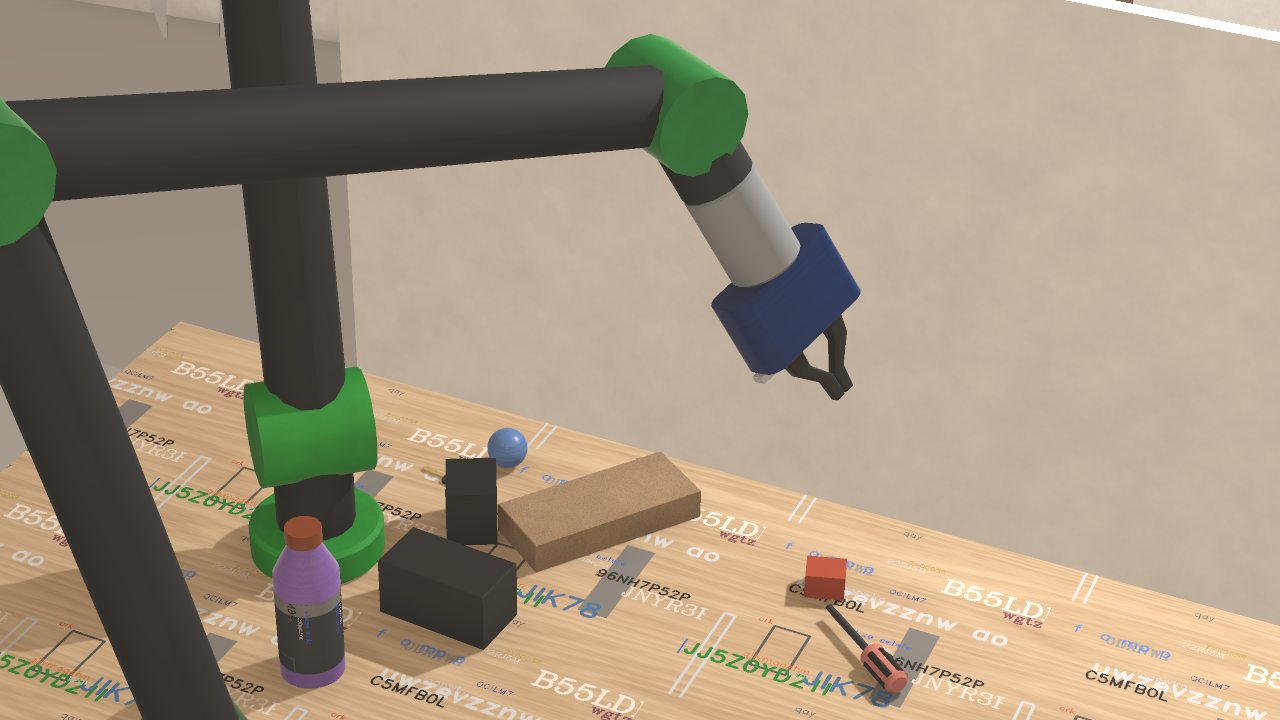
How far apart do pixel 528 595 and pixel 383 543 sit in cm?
14.2

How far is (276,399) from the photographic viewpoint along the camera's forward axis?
2.024m

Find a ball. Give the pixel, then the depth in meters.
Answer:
[507,447], 2.224 meters

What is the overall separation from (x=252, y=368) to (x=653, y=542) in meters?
0.483

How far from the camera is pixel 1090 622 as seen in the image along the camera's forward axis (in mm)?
2071

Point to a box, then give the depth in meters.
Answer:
(448,588), 2.008 meters

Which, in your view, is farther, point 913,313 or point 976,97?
point 913,313

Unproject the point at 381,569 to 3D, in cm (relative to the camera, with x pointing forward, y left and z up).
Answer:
(203.7, 21.9, -17.7)

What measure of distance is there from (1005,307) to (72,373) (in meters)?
1.245

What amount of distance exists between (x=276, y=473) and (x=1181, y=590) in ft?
3.344

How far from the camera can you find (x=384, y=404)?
233.4 centimetres

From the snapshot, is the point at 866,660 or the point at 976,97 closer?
the point at 866,660

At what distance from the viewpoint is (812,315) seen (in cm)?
182.0

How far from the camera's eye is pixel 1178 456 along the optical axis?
96.43 inches

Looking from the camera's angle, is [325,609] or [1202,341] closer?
[325,609]

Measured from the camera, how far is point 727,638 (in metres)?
2.043

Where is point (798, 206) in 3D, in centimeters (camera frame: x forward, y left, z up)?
(249.5, -16.4, 15.9)

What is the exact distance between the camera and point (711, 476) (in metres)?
2.243

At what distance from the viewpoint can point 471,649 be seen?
2025 mm
